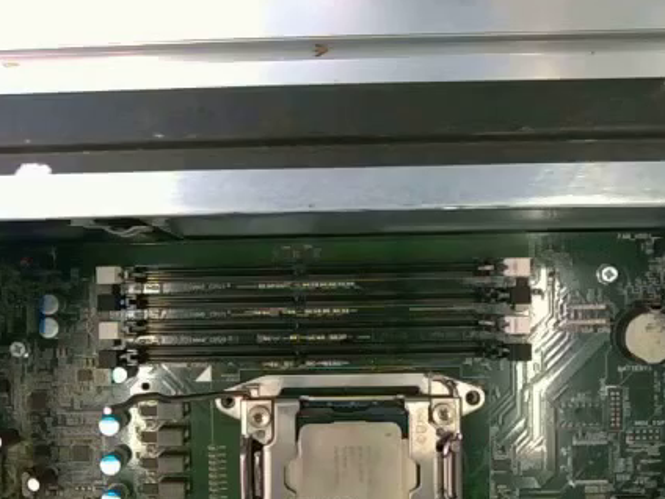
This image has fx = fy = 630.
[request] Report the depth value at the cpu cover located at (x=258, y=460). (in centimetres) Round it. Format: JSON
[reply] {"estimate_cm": 23}
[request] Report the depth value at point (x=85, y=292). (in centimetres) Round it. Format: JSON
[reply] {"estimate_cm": 23}
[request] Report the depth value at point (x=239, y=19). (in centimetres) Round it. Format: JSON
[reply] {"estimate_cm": 27}
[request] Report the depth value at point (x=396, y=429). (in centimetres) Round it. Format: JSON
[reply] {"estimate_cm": 23}
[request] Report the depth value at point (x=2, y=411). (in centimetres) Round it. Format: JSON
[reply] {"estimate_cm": 23}
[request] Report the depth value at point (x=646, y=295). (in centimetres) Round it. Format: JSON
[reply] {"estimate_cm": 25}
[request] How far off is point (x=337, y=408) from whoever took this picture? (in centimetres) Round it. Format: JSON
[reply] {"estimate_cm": 23}
